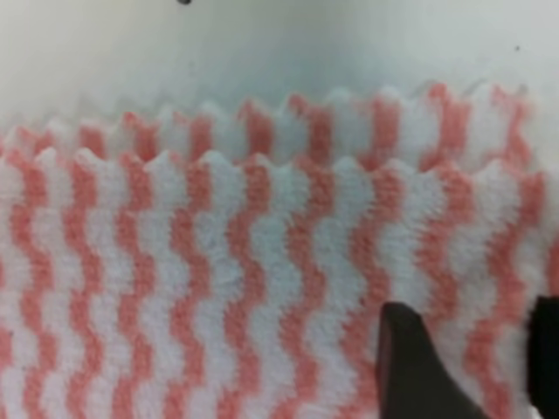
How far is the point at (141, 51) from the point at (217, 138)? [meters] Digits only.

0.029

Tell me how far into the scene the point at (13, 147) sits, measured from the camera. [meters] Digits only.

0.144

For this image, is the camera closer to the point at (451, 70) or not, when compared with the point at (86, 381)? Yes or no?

Yes

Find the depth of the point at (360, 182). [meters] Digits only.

0.125

